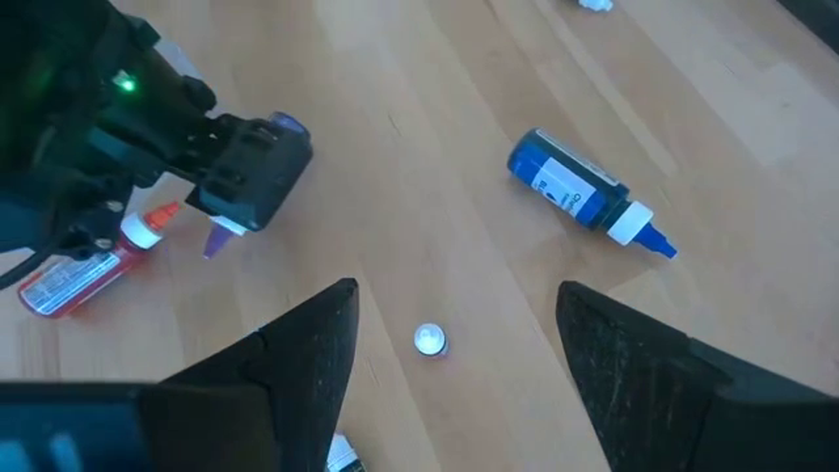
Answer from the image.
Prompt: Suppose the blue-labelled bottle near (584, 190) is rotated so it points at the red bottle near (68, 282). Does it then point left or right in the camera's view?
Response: left

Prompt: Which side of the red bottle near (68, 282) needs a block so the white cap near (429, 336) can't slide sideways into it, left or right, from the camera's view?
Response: right

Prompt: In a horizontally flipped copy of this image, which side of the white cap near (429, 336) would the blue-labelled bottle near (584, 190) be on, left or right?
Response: left

